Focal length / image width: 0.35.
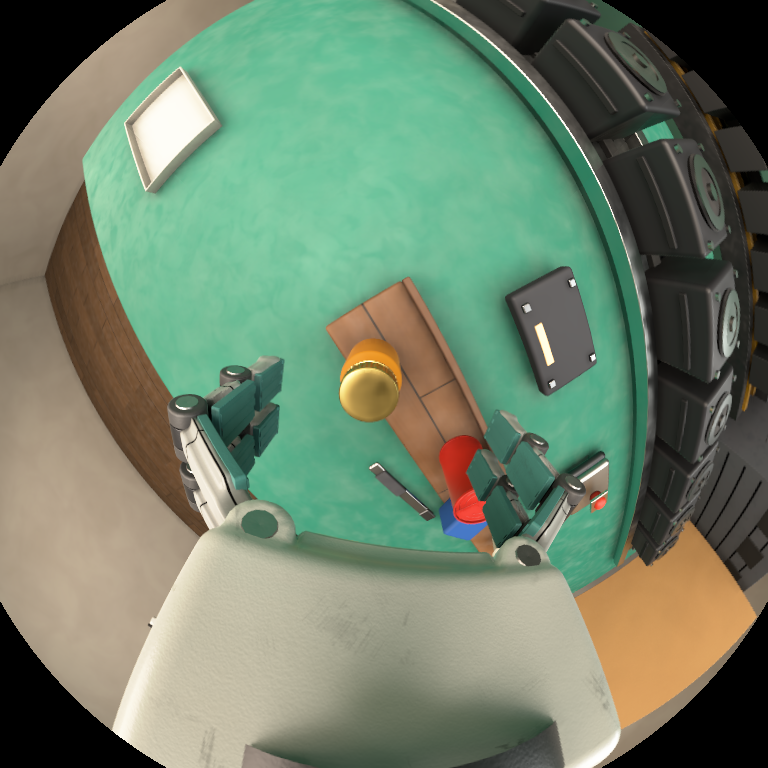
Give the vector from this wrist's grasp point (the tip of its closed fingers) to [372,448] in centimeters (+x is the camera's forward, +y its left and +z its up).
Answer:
(19.0, 1.5, -6.2)

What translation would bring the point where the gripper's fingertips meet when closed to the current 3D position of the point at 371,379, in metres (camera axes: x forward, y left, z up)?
(0.047, 0.009, 0.025)

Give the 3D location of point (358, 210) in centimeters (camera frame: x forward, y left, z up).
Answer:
(23.5, 2.7, 18.0)

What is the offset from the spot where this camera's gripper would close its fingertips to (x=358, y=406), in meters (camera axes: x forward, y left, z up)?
(0.055, 0.020, 0.004)

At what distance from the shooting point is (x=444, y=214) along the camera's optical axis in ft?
0.77

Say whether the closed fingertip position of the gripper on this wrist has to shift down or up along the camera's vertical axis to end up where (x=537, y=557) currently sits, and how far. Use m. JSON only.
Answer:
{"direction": "down", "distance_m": 0.021}

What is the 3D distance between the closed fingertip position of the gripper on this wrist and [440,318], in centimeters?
17.0

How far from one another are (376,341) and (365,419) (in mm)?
85

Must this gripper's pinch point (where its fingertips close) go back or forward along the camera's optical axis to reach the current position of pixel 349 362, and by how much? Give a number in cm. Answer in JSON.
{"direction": "forward", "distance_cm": 7.3}

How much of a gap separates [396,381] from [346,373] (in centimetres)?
3.9

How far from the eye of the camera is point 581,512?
0.41m

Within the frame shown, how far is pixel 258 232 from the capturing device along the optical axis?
0.789ft

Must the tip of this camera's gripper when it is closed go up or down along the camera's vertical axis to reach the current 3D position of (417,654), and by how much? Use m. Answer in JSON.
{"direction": "down", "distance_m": 0.020}

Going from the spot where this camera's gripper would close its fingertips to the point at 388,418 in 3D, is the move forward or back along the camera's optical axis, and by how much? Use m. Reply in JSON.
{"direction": "forward", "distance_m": 0.160}

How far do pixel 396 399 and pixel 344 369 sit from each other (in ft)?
0.18

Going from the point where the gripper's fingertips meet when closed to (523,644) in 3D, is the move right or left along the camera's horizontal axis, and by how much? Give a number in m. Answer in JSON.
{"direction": "right", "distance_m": 0.025}

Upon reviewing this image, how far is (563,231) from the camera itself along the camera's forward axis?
0.23 metres

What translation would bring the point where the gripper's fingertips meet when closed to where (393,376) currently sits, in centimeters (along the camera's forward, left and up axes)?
(5.5, -0.7, 2.7)

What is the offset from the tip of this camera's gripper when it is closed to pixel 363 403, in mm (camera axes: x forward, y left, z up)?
(54, 16, 7)

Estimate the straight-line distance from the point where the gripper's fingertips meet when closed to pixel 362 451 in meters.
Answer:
0.20
